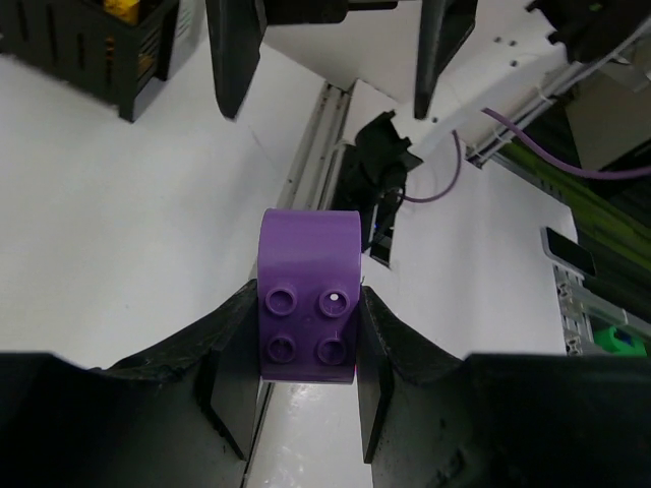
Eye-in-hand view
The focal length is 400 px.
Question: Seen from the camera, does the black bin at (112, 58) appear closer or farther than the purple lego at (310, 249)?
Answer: Farther.

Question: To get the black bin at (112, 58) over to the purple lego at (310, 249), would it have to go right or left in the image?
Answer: Right.

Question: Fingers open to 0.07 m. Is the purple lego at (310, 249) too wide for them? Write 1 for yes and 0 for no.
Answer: 0

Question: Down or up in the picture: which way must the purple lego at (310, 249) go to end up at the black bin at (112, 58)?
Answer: Up.

